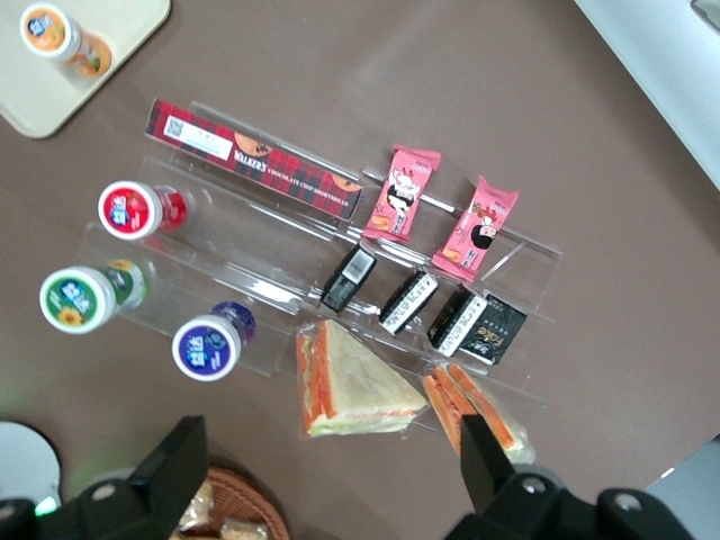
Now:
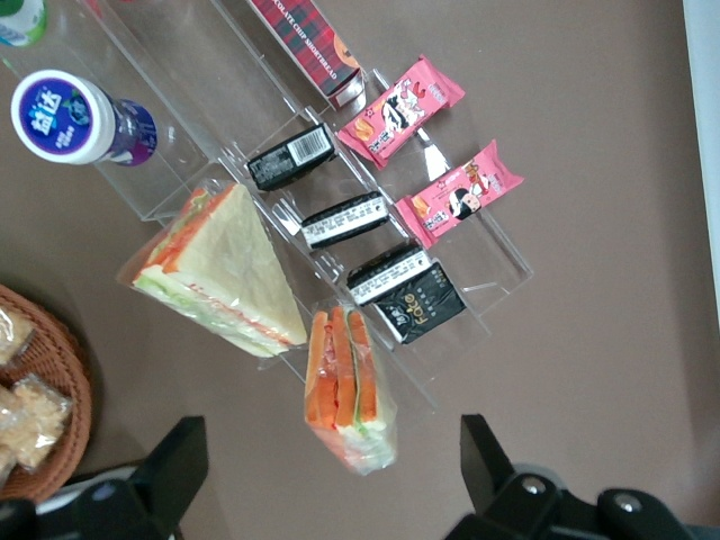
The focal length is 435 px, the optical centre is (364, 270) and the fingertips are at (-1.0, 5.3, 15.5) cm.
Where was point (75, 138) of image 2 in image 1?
[223, 358]
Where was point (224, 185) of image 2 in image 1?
[315, 325]
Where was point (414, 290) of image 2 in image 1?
[482, 323]
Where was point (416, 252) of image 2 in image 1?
[472, 299]
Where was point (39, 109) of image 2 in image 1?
[192, 351]
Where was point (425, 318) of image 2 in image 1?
[501, 339]
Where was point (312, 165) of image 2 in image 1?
[365, 277]
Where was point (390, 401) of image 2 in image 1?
[514, 421]
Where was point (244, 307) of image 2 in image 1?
[381, 408]
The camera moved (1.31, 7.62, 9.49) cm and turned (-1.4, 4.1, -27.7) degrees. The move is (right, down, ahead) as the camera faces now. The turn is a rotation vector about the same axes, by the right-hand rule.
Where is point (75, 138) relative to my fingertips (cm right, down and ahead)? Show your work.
Match in image 1: (223, 358)
Lens distortion: small
Without the rotation = (223, 358) rotated by (1.4, -4.1, 27.7) degrees = (166, 265)
Parallax in y = 265 - 138 = 127 px
Pixels from centre = 265 - 270 = -5 px
Depth = (focal length * move down - pixels from centre * move ahead) / parallax = (435 * 7.62 - (-5) * 9.49) / 127 = (3314.7 - (-47.45)) / 127 = 3362.15 / 127 = 26.5 cm
Right of the camera ≈ -17.8 cm
Down from the camera ≈ -8.1 cm
From the fingertips = (right, down, depth) - fingertips = (-17.8, -8.1, 26.5) - (-1.0, 5.3, 15.5) = (-16.8, -13.4, 11.0) cm
Is that point where the fingertips would close? no
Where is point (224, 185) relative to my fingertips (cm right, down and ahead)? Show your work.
Match in image 1: (315, 325)
Lens distortion: small
Without the rotation = (315, 325) rotated by (1.4, -4.1, 27.7) degrees = (267, 278)
Parallax in y = 278 - 185 = 93 px
Pixels from centre = 278 - 270 = 8 px
Depth = (focal length * move down - pixels from centre * move ahead) / parallax = (435 * 7.62 - 8 * 9.49) / 93 = (3314.7 - 75.92) / 93 = 3238.78 / 93 = 34.8 cm
Right of the camera ≈ -11.3 cm
Down from the camera ≈ -6.9 cm
From the fingertips = (right, down, depth) - fingertips = (-11.3, -6.9, 34.8) - (-1.0, 5.3, 15.5) = (-10.3, -12.2, 19.3) cm
Is that point where the fingertips would close? no
